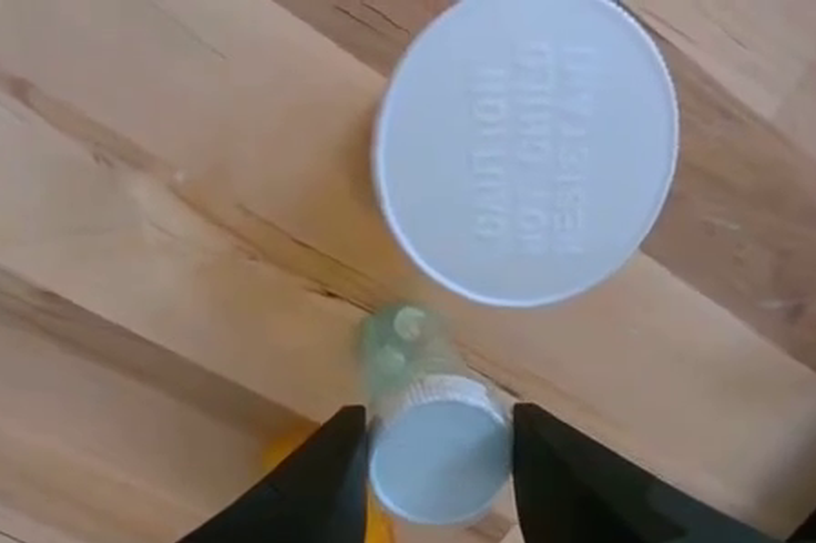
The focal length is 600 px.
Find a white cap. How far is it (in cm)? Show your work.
Position in the image: (527, 130)
Edges: (374, 153), (674, 153)
Size in pixels = 674 - 374 = 300 px
True size ≈ 4.4 cm
Distance = focal length · true size / size in pixels = 600 · 4.4 / 300 = 8.8 cm
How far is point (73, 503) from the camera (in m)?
0.17
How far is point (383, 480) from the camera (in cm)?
10.1
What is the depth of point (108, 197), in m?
0.14
